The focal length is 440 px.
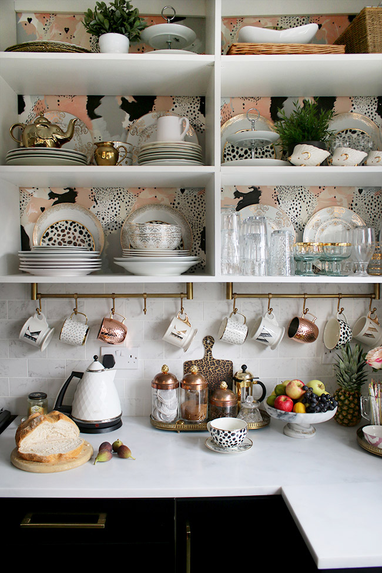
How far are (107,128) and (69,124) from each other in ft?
0.68

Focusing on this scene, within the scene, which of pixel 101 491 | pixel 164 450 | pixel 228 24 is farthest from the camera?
pixel 228 24

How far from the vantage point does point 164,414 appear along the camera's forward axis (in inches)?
67.0

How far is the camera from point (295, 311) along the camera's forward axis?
186 centimetres

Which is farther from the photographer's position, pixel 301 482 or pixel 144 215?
pixel 144 215

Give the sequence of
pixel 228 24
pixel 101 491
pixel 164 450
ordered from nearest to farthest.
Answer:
pixel 101 491 < pixel 164 450 < pixel 228 24

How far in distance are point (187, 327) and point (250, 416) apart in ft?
1.38

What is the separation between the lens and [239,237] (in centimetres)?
167

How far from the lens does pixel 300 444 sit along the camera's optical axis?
62.4 inches

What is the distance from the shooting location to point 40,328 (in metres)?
1.76

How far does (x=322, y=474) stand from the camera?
4.49 feet

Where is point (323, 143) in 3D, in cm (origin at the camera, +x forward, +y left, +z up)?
(158, -48, 51)

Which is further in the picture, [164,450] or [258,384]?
[258,384]

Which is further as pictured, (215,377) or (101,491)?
(215,377)

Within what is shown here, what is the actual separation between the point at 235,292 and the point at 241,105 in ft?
2.55

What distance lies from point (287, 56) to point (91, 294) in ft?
3.74

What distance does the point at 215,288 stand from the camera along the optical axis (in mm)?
1840

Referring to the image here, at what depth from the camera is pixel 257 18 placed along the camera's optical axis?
1812 millimetres

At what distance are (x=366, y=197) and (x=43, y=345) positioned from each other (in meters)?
1.46

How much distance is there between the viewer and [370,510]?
46.3 inches

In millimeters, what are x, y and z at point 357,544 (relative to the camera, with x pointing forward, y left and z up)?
(1047, -394, -612)

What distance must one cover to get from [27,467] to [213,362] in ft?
2.64

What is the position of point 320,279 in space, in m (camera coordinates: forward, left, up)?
(1.55, -0.46, 0.02)
